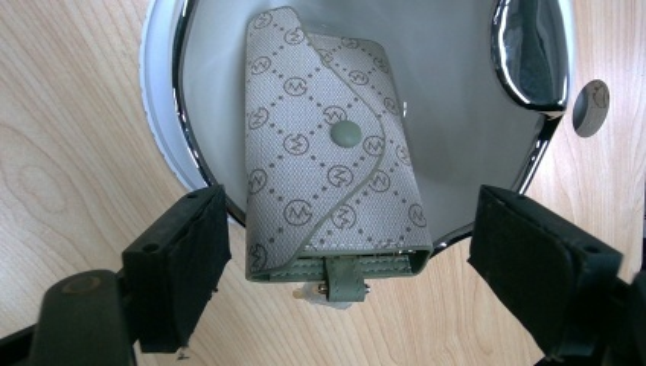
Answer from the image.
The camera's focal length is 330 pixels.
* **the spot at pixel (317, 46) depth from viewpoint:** 13.6 centimeters
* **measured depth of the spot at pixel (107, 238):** 16.5 centimeters
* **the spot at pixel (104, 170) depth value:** 15.8 centimeters
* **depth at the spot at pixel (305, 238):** 9.6 centimeters
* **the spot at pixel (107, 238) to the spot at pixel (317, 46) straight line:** 13.8 centimeters
